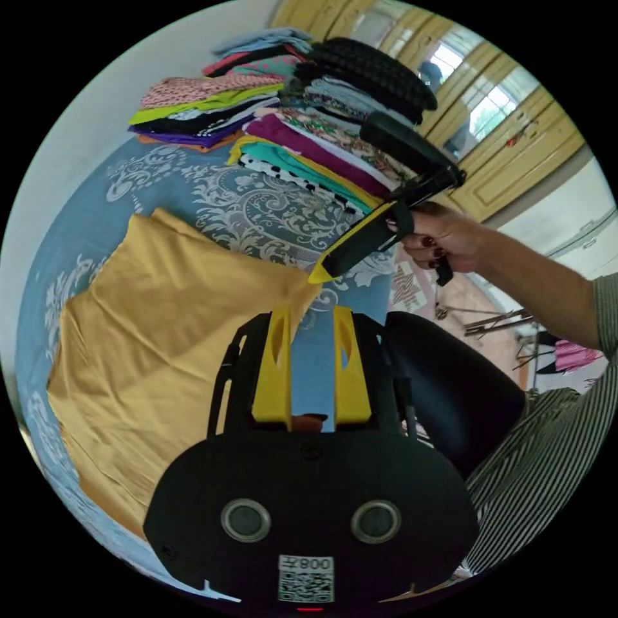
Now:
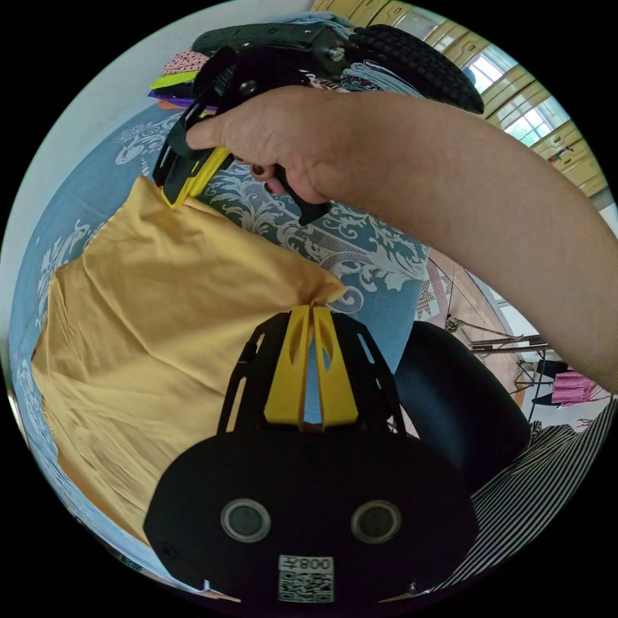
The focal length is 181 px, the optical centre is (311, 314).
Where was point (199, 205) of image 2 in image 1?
[192, 236]
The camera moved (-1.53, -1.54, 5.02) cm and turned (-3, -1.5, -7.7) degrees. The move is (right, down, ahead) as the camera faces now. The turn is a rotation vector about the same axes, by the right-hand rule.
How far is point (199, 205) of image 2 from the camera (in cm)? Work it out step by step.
Match in image 1: (192, 236)
Lens distortion: too large to triangulate
Depth by eye ~ 20.6 cm
